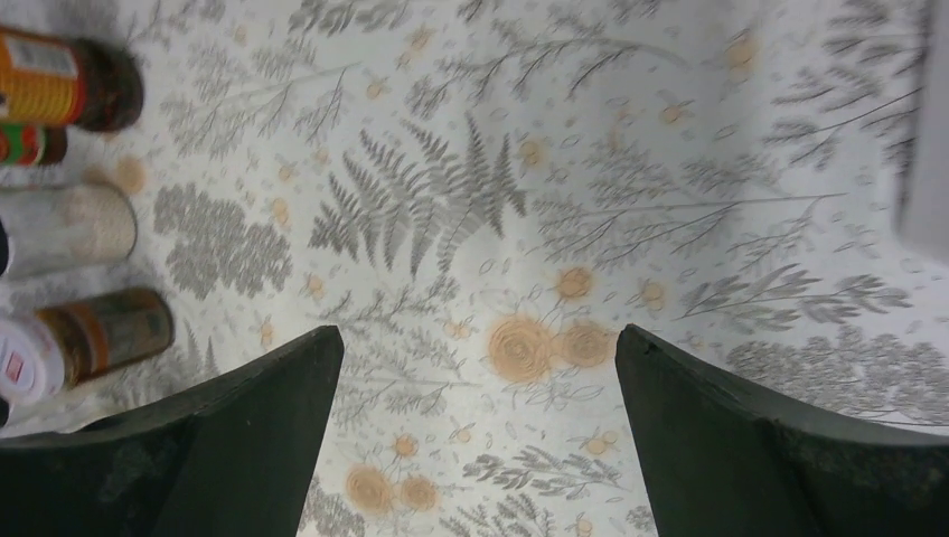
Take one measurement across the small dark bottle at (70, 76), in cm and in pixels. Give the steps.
True size ≈ 5.6 cm
Edges: (65, 125), (74, 39)
Size in the image = sqrt((74 - 65)^2 + (125 - 39)^2) = 86 px
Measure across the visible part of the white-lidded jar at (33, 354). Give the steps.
True size ≈ 5.7 cm
Edges: (33, 318), (33, 403)
Size in the image = 403 - 318 = 85 px
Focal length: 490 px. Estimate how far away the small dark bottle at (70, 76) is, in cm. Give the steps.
Depth = focal length * true size / size in the image = 490 * 5.6 / 86 = 31.9 cm
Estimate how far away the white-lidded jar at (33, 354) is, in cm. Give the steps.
Depth = focal length * true size / size in the image = 490 * 5.7 / 85 = 32.9 cm
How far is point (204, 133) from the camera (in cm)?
34.8
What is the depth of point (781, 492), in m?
0.067
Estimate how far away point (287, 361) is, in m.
0.110
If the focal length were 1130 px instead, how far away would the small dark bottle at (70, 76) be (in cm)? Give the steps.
Depth = focal length * true size / size in the image = 1130 * 5.6 / 86 = 73.6 cm
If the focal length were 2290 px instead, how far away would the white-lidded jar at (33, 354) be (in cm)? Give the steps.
Depth = focal length * true size / size in the image = 2290 * 5.7 / 85 = 153.6 cm
